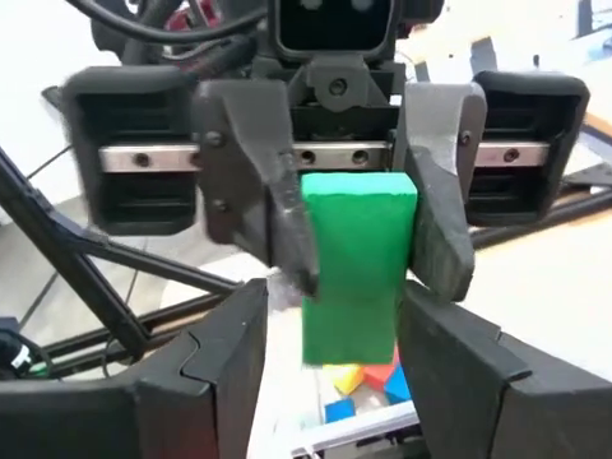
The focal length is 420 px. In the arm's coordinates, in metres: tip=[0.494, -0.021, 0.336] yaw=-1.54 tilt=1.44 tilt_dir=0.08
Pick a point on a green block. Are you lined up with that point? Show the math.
Green block: pixel (360, 203)
Where the gripper would land if lowered vertically: below the picture
Offset right in the picture ≈ 0.013 m
Offset up in the picture ≈ 0.004 m
Picture right, in the arm's axes = (cos(yaw), sin(yaw)) = (cos(-1.54), sin(-1.54)) = (0.031, -1.000)
Picture up, in the arm's axes = (-sin(yaw), cos(yaw)) = (1.000, 0.031)
Move = offset right · picture right + offset up · picture up = 0.013 · (0.031, -1.000) + 0.004 · (1.000, 0.031) = (0.004, -0.013) m
New position = tip + move = (0.494, -0.021) + (0.004, -0.013) = (0.498, -0.034) m
Distance to move = √(0.004² + (-0.013)²) = 0.014 m
Lined up (within 0.02 m)? 0.014 < 0.02, so yes
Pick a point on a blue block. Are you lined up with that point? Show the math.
Blue block: pixel (397, 390)
Where the gripper would land if lowered vertically: below the picture
Offset right in the picture ≈ -0.014 m
Offset up in the picture ≈ 0.211 m
Picture right, in the arm's axes = (cos(yaw), sin(yaw)) = (cos(-1.54), sin(-1.54)) = (0.031, -1.000)
Picture up, in the arm's axes = (-sin(yaw), cos(yaw)) = (1.000, 0.031)
Move = offset right · picture right + offset up · picture up = -0.014 · (0.031, -1.000) + 0.211 · (1.000, 0.031) = (0.211, 0.021) m
New position = tip + move = (0.494, -0.021) + (0.211, 0.021) = (0.705, 0.000) m
Distance to move = √(0.211² + 0.021²) = 0.212 m
Lined up (within 0.02 m)? 0.212 ≥ 0.02, so no
